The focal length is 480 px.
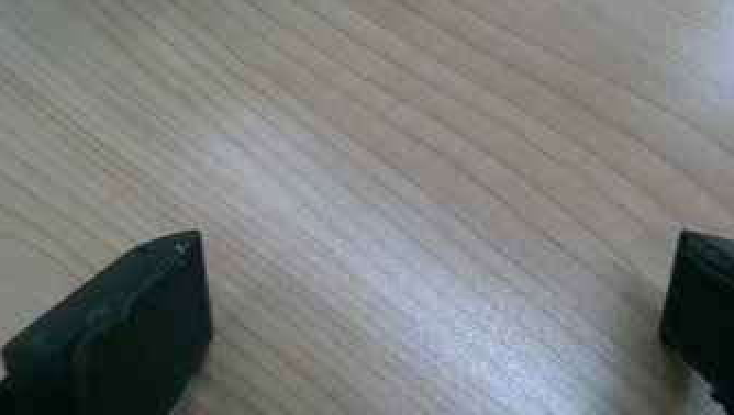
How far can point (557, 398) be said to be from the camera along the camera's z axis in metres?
0.090

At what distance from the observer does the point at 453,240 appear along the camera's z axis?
0.349 feet

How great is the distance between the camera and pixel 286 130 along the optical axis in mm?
123

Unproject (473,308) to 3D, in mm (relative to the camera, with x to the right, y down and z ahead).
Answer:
(22, 21, 99)

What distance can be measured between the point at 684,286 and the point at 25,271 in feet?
0.431

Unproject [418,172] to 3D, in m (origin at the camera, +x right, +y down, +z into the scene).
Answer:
(0.013, -0.008, 0.115)

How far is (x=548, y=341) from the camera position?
0.310 ft

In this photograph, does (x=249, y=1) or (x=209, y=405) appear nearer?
(x=209, y=405)

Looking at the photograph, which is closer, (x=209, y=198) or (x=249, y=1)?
(x=209, y=198)

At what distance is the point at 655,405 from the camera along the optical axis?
8.8 cm

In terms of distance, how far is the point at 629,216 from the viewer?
10.7 cm

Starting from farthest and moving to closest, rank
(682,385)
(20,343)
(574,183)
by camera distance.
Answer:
(574,183) > (682,385) > (20,343)

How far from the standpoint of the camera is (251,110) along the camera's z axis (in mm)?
127

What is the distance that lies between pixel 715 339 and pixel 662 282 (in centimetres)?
3.3

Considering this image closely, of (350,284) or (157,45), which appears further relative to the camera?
(157,45)

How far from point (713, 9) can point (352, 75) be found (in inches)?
4.28

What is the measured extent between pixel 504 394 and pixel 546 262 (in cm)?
3.0

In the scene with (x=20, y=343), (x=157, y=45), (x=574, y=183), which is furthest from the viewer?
(x=157, y=45)

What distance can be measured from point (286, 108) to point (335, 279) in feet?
0.162

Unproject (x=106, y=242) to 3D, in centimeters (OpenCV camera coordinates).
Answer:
(-5.9, 0.8, 11.1)

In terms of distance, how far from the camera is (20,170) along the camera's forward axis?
0.121 metres

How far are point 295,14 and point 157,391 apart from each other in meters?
0.112

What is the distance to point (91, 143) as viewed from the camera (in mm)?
124
